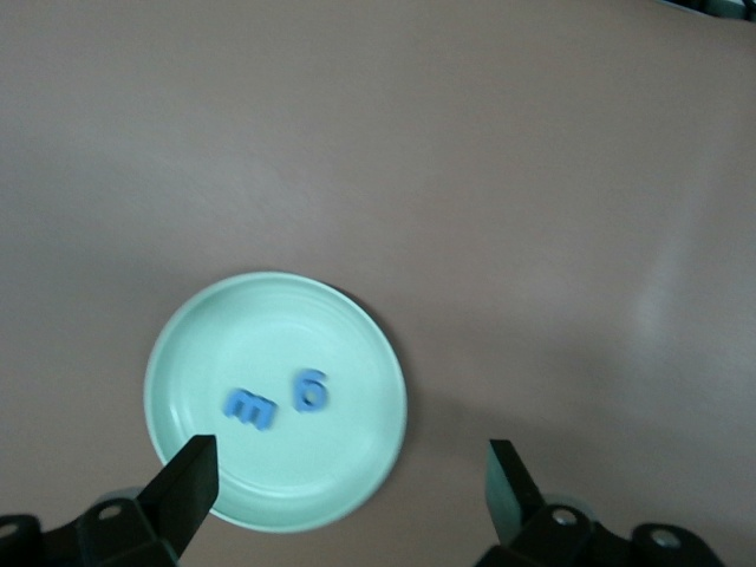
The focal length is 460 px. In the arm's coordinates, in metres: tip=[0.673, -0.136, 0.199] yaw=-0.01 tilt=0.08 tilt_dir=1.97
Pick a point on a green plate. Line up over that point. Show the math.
Green plate: pixel (268, 363)
Going straight down, the gripper lands at: (376, 364)
Error right in the picture ≈ -0.087 m
Error up in the picture ≈ 0.000 m
Picture right, in the arm's axes = (cos(yaw), sin(yaw)) = (cos(-0.01), sin(-0.01)) = (1.000, -0.010)
Picture up, in the arm's axes = (-sin(yaw), cos(yaw)) = (0.010, 1.000)
Move = error right × picture right + error up × picture up = -0.087 × (1.000, -0.010) + 0.000 × (0.010, 1.000) = (-0.087, 0.001) m
New position = tip + move = (0.673, -0.136) + (-0.087, 0.001) = (0.586, -0.135) m
Distance to move = √((-0.087)² + 0.001²) = 0.087 m
Already lined up (within 0.02 m)? 0.087 ≥ 0.02, so no
